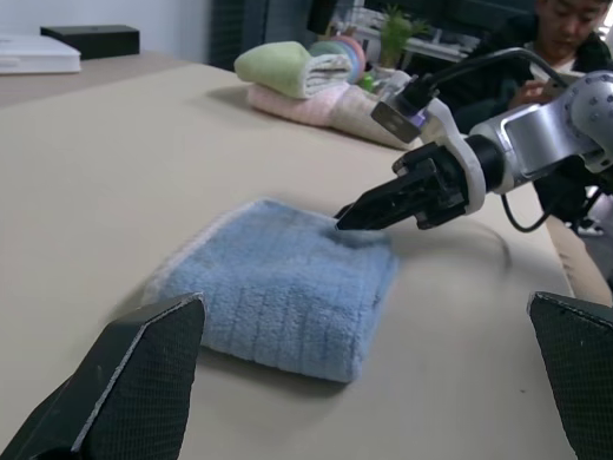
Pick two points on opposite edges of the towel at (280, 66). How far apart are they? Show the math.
Actual size ≈ 15.2 cm
Endpoints: (241, 56), (343, 82)
Size in the image = √((343 - 241)² + (82 - 56)²) = 105 px
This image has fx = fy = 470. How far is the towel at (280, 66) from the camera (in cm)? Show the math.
Depth = focal length × actual size / size in the image = 470 × 15.2 / 105 = 68.0 cm
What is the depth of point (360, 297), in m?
0.251
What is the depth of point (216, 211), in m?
0.387
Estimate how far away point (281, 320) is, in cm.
23.8
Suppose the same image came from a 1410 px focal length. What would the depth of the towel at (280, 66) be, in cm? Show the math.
Depth = focal length × actual size / size in the image = 1410 × 15.2 / 105 = 204.1 cm
